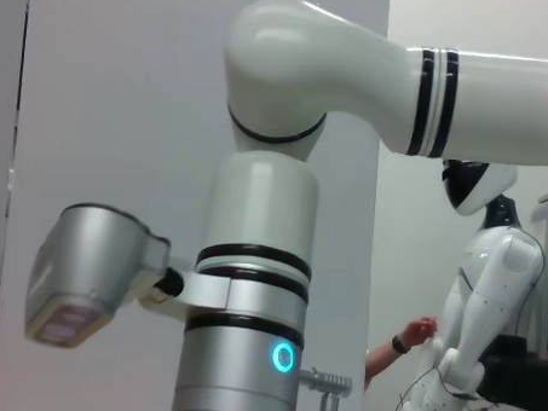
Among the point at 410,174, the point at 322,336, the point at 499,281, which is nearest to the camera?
the point at 322,336

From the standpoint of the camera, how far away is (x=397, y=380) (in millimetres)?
2540

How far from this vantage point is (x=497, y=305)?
1809 mm

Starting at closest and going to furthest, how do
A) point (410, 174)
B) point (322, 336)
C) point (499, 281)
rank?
point (322, 336) → point (499, 281) → point (410, 174)

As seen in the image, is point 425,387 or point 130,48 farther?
point 425,387

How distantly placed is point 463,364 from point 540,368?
21.7 centimetres

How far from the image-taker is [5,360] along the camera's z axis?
779 mm

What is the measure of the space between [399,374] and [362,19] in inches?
76.65

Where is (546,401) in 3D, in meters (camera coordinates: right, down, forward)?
(0.673, 0.490, 1.881)

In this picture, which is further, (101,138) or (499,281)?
(499,281)

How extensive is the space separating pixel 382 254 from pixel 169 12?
1.870 metres

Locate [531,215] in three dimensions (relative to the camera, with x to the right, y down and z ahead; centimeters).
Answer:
(72.0, 3.0, 213.0)

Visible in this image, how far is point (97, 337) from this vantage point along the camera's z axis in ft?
2.535

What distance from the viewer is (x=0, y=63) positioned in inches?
30.32

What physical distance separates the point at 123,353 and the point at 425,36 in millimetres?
2018

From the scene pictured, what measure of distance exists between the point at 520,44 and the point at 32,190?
2080mm

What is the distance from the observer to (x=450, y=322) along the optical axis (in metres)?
2.061

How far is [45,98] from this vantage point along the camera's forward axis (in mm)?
800

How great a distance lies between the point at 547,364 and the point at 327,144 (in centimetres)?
136.7

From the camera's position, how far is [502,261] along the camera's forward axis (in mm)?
1830

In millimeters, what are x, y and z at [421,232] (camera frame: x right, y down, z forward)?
(502, 94, 2554)

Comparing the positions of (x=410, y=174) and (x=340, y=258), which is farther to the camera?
(x=410, y=174)

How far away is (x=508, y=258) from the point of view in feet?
5.984
